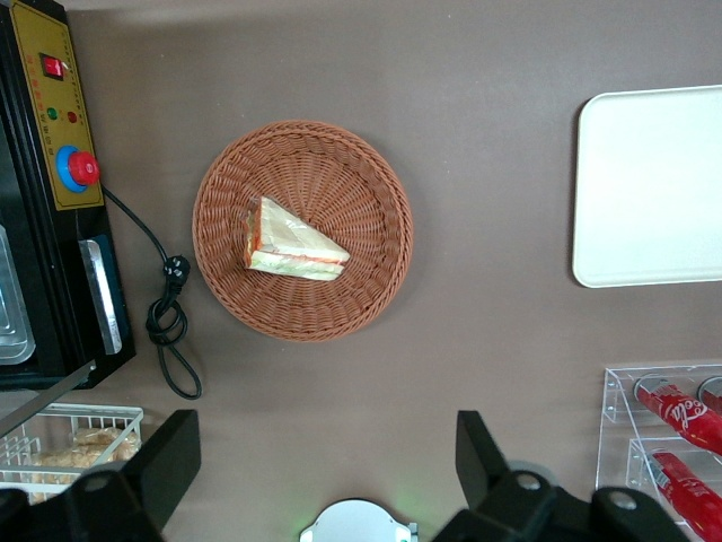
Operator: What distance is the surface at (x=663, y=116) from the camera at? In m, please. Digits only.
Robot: 0.583
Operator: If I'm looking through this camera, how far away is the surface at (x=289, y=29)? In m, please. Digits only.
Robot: 0.570
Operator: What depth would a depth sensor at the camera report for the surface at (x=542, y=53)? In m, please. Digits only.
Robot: 0.570
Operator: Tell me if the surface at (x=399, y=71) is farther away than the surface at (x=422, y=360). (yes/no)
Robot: no
